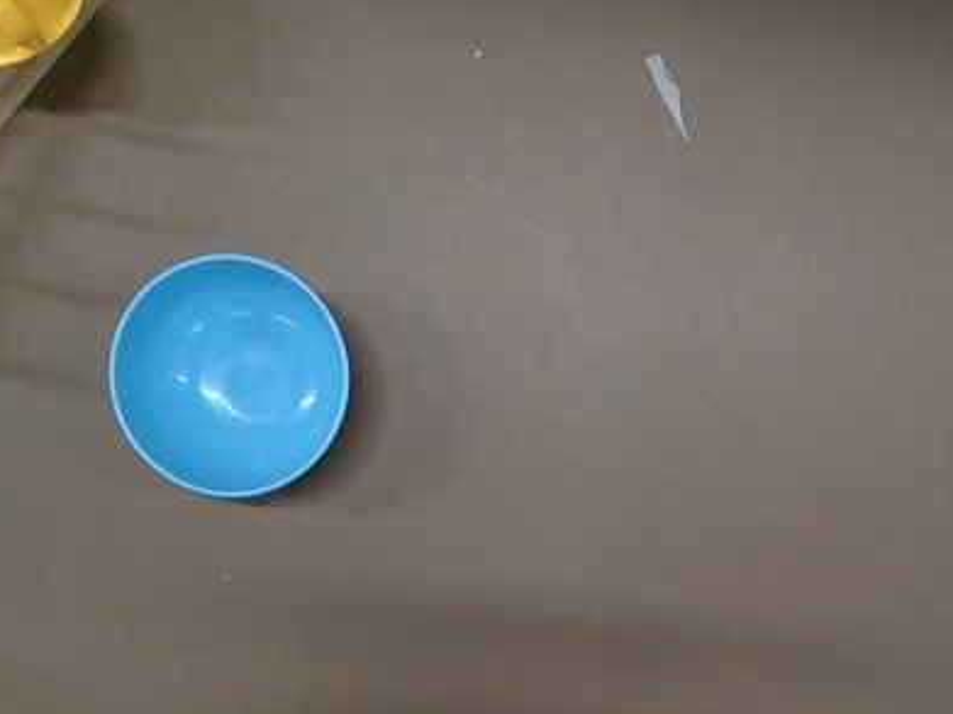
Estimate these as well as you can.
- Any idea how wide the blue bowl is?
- 13.2 cm.
